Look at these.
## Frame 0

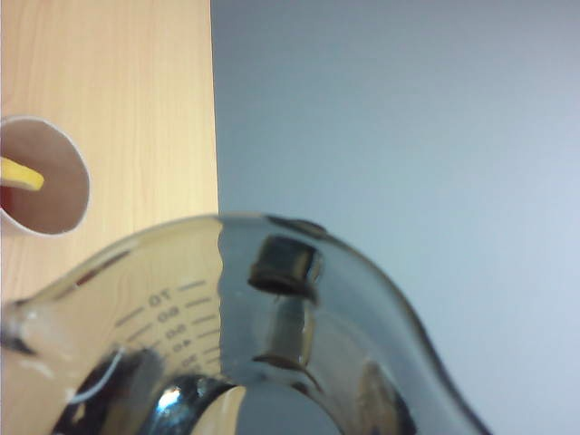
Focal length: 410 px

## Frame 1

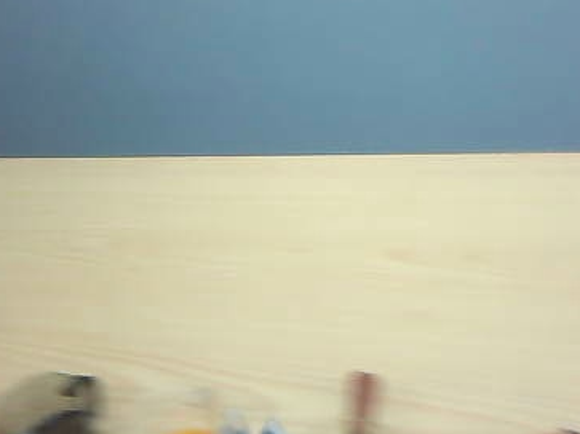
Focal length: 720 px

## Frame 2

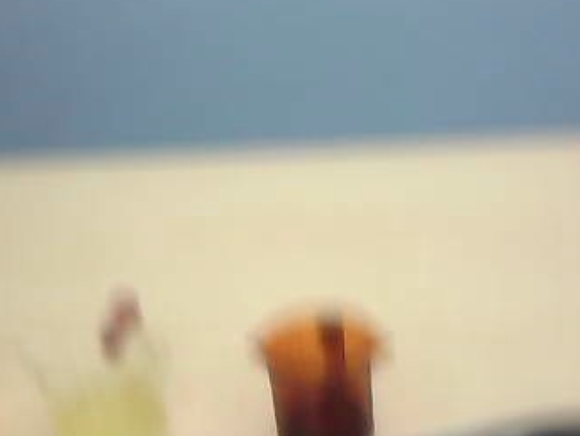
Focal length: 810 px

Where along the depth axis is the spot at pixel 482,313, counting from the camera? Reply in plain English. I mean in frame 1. The camera sees the spot at pixel 482,313 at a depth of 572 mm.
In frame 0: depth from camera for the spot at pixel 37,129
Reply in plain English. The spot at pixel 37,129 has a depth from the camera of 256 mm.
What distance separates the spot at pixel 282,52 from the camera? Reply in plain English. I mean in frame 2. The range from the camera to the spot at pixel 282,52 is 1676 mm.
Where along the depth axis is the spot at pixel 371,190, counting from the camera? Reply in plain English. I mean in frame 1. The camera sees the spot at pixel 371,190 at a depth of 763 mm.
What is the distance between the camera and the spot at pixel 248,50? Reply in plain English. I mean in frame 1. Looking through the camera, the spot at pixel 248,50 is about 1750 mm away.
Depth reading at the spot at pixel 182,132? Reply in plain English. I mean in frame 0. The depth of the spot at pixel 182,132 is 605 mm.
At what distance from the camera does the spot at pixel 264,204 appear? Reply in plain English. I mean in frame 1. The camera sees the spot at pixel 264,204 at a depth of 778 mm.
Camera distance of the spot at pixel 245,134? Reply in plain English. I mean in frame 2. Measured from the camera, the spot at pixel 245,134 is 1753 mm away.
